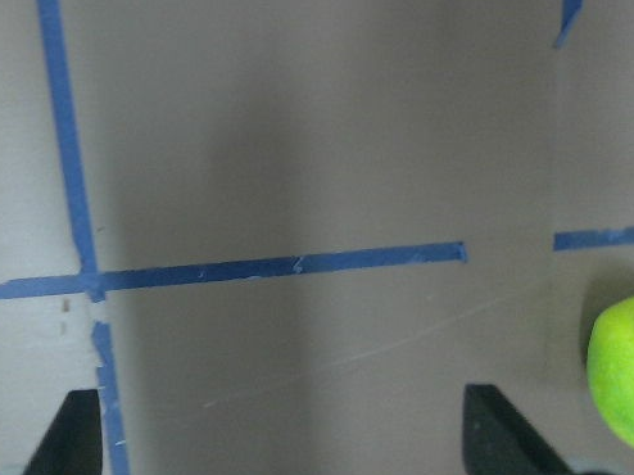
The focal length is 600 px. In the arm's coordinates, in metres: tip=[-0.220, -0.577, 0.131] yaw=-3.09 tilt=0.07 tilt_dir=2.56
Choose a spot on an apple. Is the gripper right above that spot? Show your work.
Apple: pixel (621, 369)
Going straight down, the gripper lands at: (241, 256)
Offset right in the image ≈ 0.179 m
Offset up in the image ≈ -0.053 m
Image right, in the arm's axes = (cos(yaw), sin(yaw)) = (cos(-3.09), sin(-3.09)) = (-0.999, -0.052)
Image up, in the arm's axes = (-sin(yaw), cos(yaw)) = (0.052, -0.999)
Move = offset right × image right + offset up × image up = 0.179 × (-0.999, -0.052) + (-0.053) × (0.052, -0.999) = (-0.182, 0.044) m
Target = tip + move = (-0.220, -0.577) + (-0.182, 0.044) = (-0.402, -0.533) m
Length of the move = √((-0.182)² + 0.044²) = 0.187 m
Lined up (within 0.02 m)? 0.187 ≥ 0.02, so no
